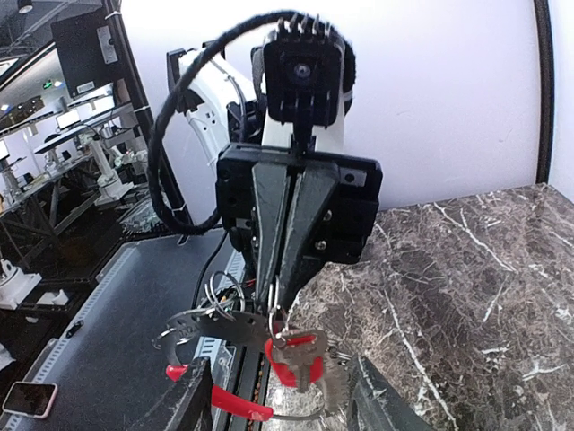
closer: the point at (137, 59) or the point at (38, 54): The point at (137, 59).
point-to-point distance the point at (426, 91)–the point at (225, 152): 0.605 m.
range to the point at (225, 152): 0.182 m.
